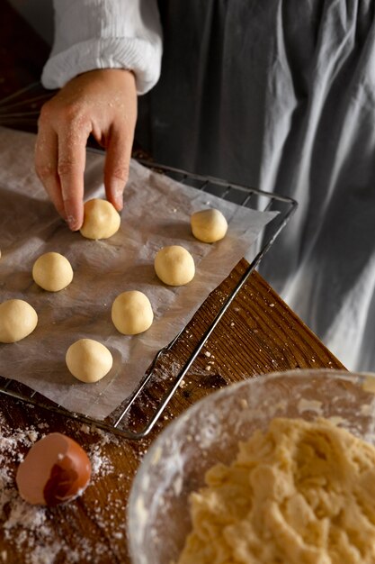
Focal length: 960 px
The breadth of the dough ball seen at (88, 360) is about 0.031 m.
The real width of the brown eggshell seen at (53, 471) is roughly 0.046 m.
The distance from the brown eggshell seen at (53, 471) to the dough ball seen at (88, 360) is 0.090 m.
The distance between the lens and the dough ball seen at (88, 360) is 0.634 m.
